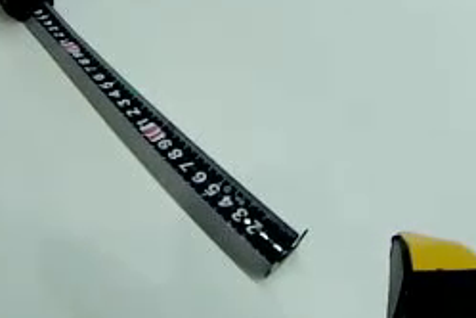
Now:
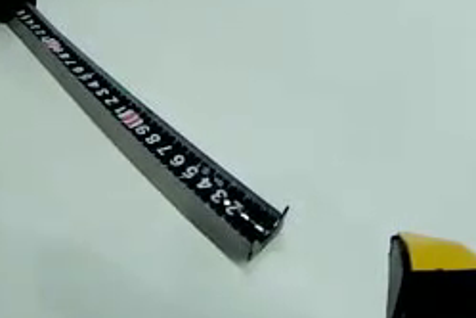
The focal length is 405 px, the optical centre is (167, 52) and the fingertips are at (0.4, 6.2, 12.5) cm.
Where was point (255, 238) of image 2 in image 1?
[274, 258]
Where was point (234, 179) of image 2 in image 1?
[255, 198]
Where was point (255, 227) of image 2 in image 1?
[273, 246]
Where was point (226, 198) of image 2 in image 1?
[247, 217]
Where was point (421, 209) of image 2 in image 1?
[425, 217]
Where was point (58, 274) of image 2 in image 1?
[63, 273]
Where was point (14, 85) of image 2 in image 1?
[28, 84]
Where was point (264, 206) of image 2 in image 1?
[283, 226]
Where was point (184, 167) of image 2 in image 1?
[206, 184]
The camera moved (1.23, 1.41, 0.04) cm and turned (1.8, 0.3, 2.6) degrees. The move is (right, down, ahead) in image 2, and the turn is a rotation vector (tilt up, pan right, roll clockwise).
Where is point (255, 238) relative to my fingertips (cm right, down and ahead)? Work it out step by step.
Match in image 1: (274, 258)
Lens distortion: too large to triangulate
Estimated depth ≈ 16.0 cm
Right of the camera ≈ 3.8 cm
Down from the camera ≈ 8.1 cm
From the fingertips = (right, down, depth) - fingertips = (3.8, 8.1, 16.0) - (0.4, 6.2, 12.5) = (3.4, 1.9, 3.5) cm
Between the fingers? no
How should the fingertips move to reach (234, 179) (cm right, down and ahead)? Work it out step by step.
Match in image 1: (255, 198)
Lens distortion: too large to triangulate
Estimated depth ≈ 18.6 cm
Right of the camera ≈ 3.2 cm
Down from the camera ≈ 6.1 cm
From the fingertips = (right, down, depth) - fingertips = (3.2, 6.1, 18.6) - (0.4, 6.2, 12.5) = (2.8, -0.1, 6.1) cm
Between the fingers? no
